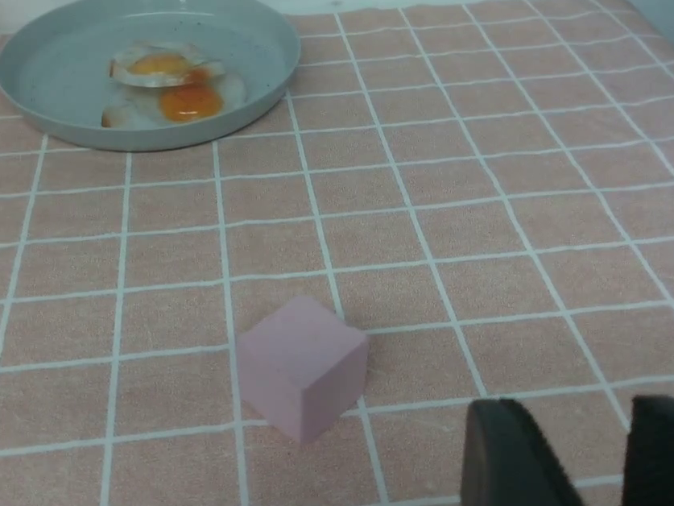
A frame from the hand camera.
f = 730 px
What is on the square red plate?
The plate is actually round and grey-blue, and it holds what look like fried eggs.

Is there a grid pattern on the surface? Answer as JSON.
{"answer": "yes"}

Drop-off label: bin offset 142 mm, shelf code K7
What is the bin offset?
The bin offset is 142 mm.

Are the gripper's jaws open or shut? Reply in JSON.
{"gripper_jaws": "open"}

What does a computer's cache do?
A cache keeps frequently used data close at hand so it can be reached faster.

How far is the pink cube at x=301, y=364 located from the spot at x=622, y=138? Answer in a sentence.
The distance is about 26.3 cm.

